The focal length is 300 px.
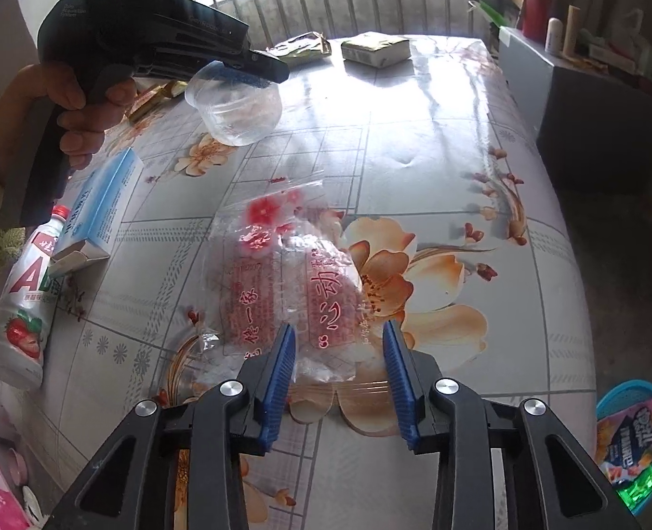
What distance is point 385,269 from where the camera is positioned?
0.482 feet

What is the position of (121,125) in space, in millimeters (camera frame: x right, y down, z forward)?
(-404, -266, 426)

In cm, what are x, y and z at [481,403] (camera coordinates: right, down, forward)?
(4.2, 3.8, 6.6)

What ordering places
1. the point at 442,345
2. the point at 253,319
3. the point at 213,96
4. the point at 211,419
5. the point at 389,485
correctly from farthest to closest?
1. the point at 213,96
2. the point at 253,319
3. the point at 442,345
4. the point at 389,485
5. the point at 211,419

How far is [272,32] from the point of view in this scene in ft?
5.076

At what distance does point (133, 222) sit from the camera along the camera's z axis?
0.226 meters

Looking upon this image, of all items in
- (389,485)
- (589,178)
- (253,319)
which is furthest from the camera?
(589,178)

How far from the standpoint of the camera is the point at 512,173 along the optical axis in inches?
6.31

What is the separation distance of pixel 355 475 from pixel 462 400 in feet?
0.210

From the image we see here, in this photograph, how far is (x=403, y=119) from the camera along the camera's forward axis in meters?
0.213

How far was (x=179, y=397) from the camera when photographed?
0.440 ft

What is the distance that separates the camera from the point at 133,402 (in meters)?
0.136

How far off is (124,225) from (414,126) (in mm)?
269

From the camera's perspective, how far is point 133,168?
0.258 m

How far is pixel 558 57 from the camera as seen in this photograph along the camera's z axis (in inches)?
16.22

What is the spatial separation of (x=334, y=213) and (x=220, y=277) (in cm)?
7.7

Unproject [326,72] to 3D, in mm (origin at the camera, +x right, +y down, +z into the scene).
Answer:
(-3, -231, 301)

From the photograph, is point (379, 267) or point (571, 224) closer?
point (379, 267)

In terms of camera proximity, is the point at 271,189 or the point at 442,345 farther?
the point at 271,189

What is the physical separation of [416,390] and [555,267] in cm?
11.5

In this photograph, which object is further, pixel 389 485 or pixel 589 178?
pixel 589 178

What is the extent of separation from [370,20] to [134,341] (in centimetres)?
205.3

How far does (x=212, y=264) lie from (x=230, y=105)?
12.3cm
